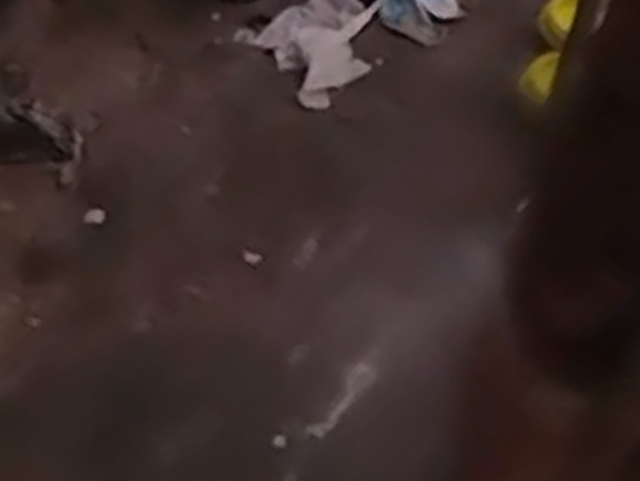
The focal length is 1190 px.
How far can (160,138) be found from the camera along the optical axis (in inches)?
53.39

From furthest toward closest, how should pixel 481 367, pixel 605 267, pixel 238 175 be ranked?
pixel 238 175, pixel 481 367, pixel 605 267

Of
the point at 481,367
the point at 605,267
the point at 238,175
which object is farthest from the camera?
the point at 238,175

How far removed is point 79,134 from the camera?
134.9cm

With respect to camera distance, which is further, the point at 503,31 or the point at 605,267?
the point at 503,31

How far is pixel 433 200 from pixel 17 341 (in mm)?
459

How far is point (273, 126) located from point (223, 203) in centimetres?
11.6

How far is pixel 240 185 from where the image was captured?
1324 mm

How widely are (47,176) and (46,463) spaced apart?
0.327 meters

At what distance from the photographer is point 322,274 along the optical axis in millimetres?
1252

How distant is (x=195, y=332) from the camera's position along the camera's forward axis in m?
1.231

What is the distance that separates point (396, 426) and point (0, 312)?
1.401 feet

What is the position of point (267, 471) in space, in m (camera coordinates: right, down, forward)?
(-0.050, 0.221, 1.166)

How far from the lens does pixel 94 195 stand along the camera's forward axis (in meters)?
1.319

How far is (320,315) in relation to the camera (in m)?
1.228

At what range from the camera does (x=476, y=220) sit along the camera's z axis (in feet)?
4.169

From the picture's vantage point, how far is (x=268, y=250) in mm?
1270

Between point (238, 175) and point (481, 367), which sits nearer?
point (481, 367)

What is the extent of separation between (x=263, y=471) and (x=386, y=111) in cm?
44.2

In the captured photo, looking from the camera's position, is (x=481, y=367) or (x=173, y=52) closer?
(x=481, y=367)

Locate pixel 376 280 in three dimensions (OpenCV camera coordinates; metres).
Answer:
(0.058, 0.041, 1.245)

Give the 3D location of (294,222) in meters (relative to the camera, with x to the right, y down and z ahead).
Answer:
(-0.028, -0.020, 1.285)

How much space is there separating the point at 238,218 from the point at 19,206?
0.240 m
